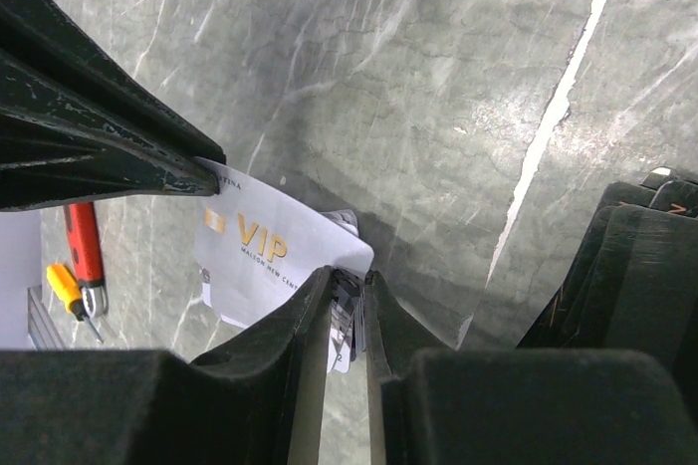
If a left-to-right scan line sweeps across the photo, does it pass the gripper after or before the small orange screwdriver located at 60,278?
A: before
B: after
B: after
I want to add a text label beside the small orange screwdriver located at 60,278 on its side away from the gripper. Should it go to the left or right of the small orange screwdriver located at 60,278?
A: right
B: left
B: left
If a hand at the photo's centre reaches for the red-handled wrench located at 80,218, does it go right or left?
A: left
B: right
A: left
